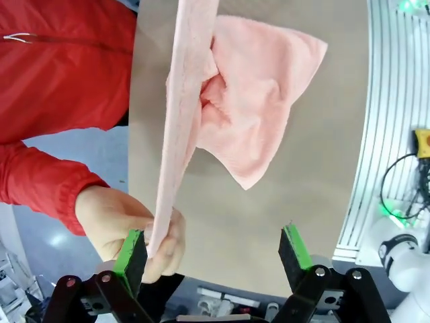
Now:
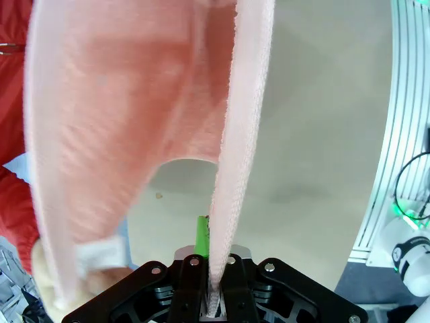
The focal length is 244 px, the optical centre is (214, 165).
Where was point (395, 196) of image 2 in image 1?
[381, 196]
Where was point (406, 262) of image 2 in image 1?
[390, 257]
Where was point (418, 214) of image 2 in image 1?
[405, 213]
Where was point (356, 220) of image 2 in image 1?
[338, 216]
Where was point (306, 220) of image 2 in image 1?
[290, 216]
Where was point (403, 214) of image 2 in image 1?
[390, 214]
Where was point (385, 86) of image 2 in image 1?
[362, 91]
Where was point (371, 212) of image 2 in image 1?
[358, 212]
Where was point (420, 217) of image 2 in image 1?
[406, 216]
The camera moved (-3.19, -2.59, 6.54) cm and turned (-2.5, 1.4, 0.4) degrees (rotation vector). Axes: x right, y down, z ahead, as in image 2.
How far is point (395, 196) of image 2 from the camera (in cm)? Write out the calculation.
In image 1: (381, 196)
Lens distortion: too large to triangulate
Depth by eye ~ 56.5 cm
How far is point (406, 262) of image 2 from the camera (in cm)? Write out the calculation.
In image 1: (390, 257)
Lens distortion: too large to triangulate
Depth by eye ~ 44.3 cm
